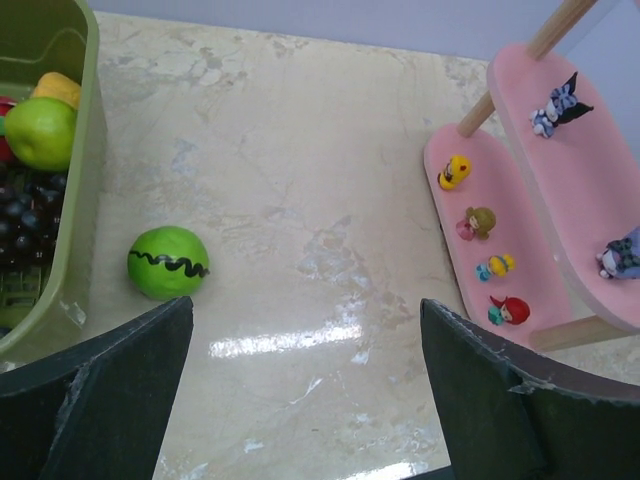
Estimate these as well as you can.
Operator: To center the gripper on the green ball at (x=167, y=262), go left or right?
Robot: Going by the photo, left.
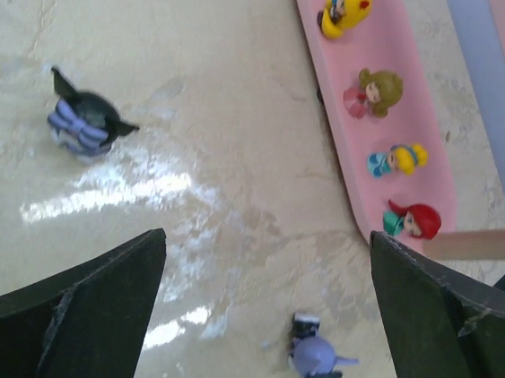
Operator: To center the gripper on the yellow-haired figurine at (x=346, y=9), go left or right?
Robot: Going by the photo, right.
